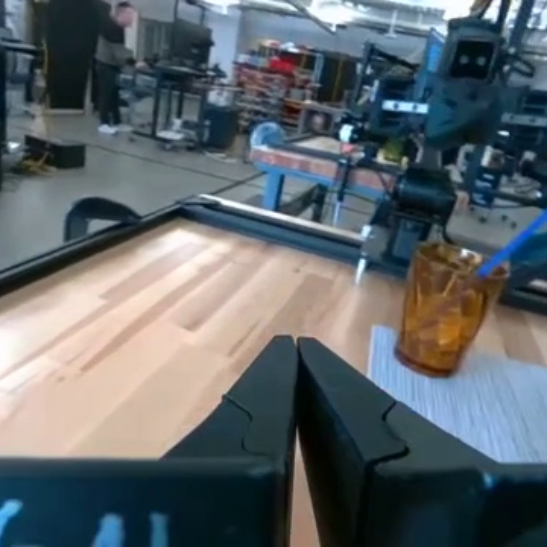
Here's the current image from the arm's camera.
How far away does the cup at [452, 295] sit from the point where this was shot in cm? Roughly 46.8 cm.
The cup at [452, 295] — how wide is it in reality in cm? It measures about 7.8 cm.
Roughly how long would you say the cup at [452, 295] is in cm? I make the cup at [452, 295] about 13.2 cm.
